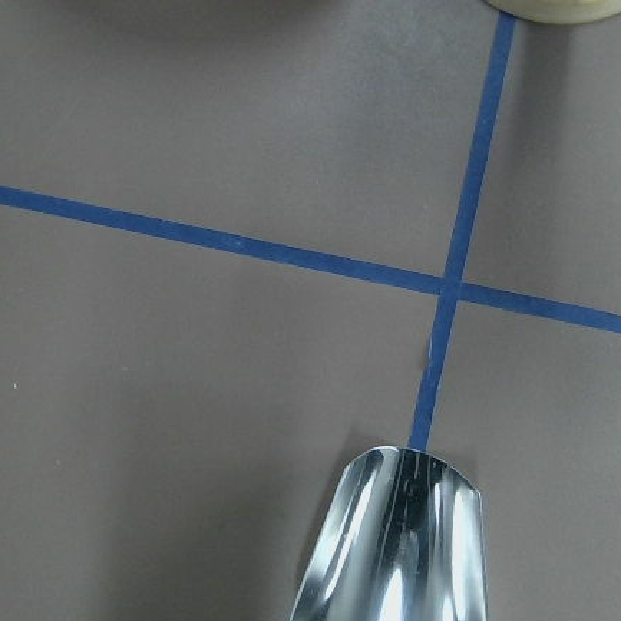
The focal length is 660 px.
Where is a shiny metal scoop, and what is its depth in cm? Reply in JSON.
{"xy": [390, 615], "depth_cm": 32.0}
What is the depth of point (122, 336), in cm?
36.0
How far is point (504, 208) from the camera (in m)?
0.361
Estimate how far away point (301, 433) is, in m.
0.355
